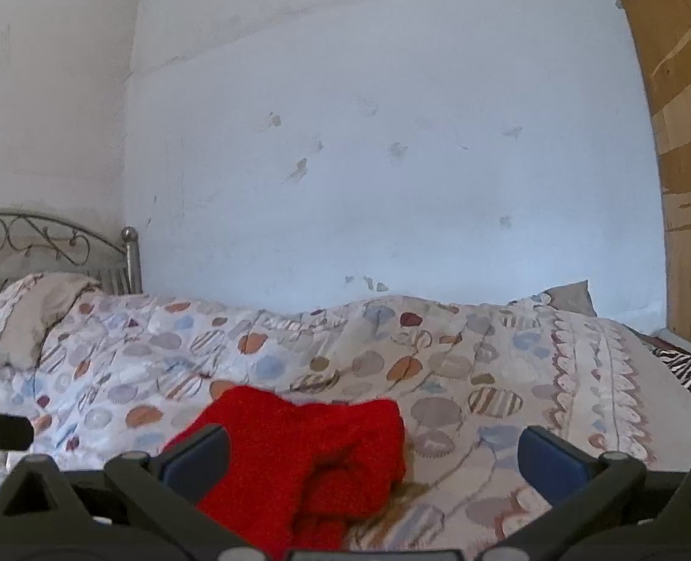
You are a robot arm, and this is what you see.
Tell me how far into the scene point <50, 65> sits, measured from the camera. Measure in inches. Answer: 61.6 inches.
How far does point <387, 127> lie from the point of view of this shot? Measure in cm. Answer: 167.4 centimetres.
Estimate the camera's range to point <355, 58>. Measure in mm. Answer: 1703 millimetres.
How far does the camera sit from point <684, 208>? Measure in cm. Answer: 113.9 centimetres.
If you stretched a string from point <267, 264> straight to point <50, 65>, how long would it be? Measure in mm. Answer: 1433 millimetres.
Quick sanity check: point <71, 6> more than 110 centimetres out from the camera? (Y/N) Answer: Y.
